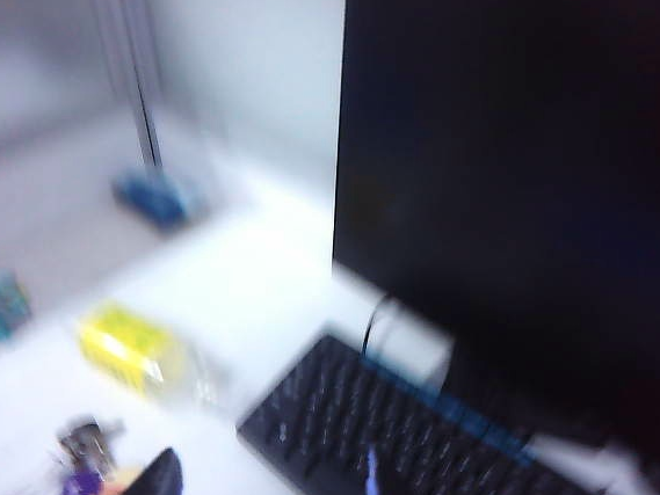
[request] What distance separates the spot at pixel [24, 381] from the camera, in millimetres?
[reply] 536
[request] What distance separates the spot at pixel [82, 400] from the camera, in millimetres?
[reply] 522
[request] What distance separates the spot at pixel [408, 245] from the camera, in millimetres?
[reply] 468
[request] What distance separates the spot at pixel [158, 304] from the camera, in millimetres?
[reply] 625
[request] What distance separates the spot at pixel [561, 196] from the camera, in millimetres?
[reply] 343
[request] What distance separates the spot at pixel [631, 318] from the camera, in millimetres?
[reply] 354
